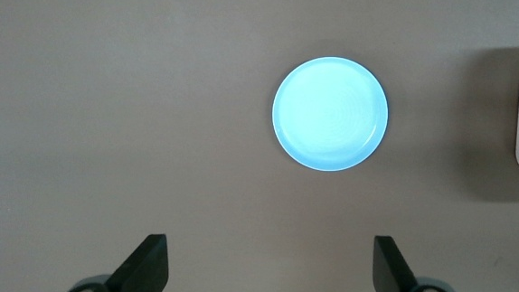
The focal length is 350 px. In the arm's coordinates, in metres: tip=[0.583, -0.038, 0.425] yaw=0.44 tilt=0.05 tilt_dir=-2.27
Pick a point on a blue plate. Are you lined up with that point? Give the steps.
Blue plate: at (330, 105)
Spot straight below the gripper: (297, 132)
Error right in the image ≈ 0.056 m
Error up in the image ≈ 0.046 m
Image right, in the arm's axes = (cos(yaw), sin(yaw)) = (cos(0.44), sin(0.44)) = (0.905, 0.426)
Image up, in the arm's axes = (-sin(yaw), cos(yaw)) = (-0.426, 0.905)
Move = error right · image right + error up · image up = 0.056 · (0.905, 0.426) + 0.046 · (-0.426, 0.905) = (0.031, 0.065) m
Goal = tip + move = (0.583, -0.038) + (0.031, 0.065) = (0.614, 0.027) m
Length of the move = √(0.031² + 0.065²) = 0.072 m
Lined up (within 0.02 m)? 0.072 ≥ 0.02, so no
